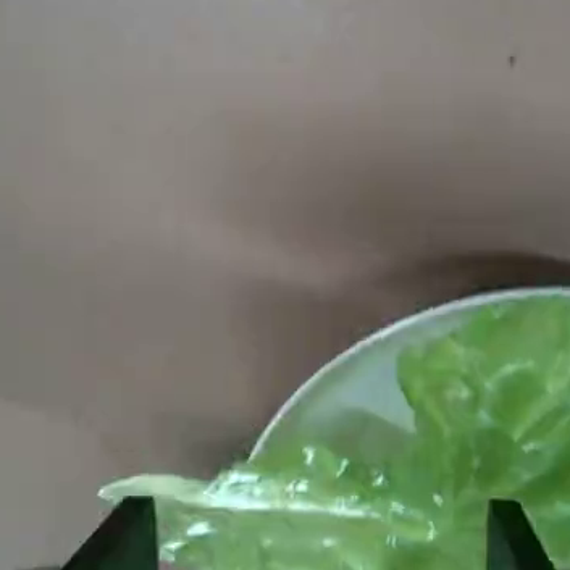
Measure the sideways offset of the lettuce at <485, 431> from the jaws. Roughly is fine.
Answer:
4 cm right
